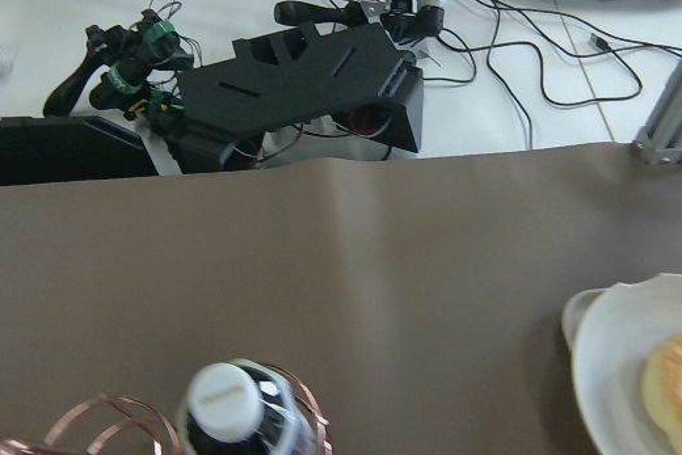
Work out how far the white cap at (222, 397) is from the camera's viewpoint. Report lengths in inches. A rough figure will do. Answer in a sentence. Measured from the camera, the white cap at (222, 397) is 11 in away.
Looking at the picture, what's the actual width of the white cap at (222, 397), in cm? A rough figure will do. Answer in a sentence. Measured across, the white cap at (222, 397) comes to 4 cm.
